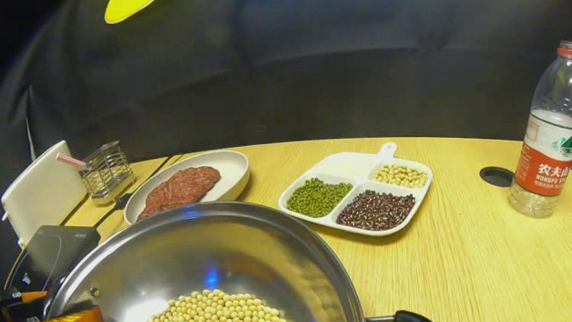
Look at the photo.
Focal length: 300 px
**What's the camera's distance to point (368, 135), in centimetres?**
53.4

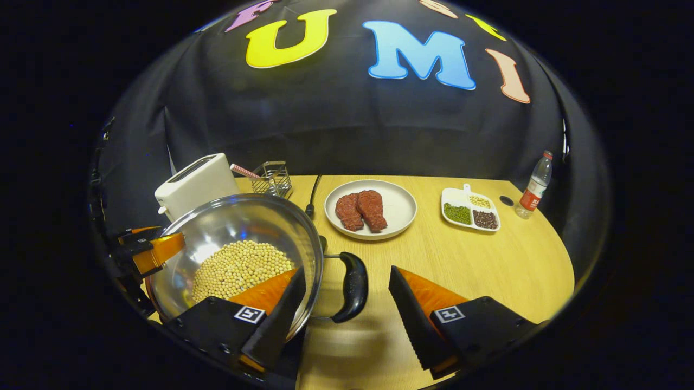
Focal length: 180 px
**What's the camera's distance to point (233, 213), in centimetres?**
25.3

